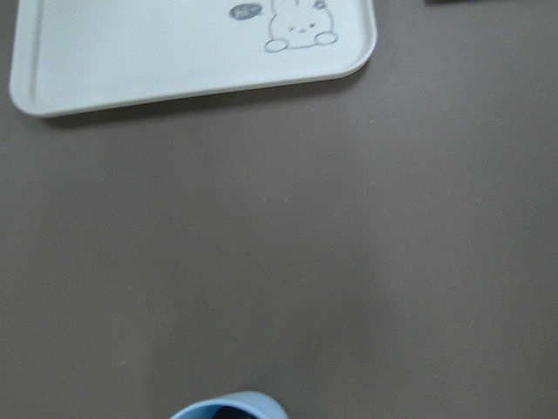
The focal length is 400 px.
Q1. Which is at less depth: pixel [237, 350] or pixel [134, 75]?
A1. Pixel [237, 350].

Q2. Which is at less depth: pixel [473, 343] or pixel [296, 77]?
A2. Pixel [473, 343].

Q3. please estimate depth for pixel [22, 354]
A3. 29.7 centimetres.

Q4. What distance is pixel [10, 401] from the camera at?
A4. 29.0 centimetres.

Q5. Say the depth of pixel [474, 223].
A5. 28.6 centimetres.

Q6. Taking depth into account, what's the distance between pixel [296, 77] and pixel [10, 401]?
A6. 32.2 centimetres.

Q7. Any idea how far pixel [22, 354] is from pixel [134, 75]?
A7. 23.6 centimetres.

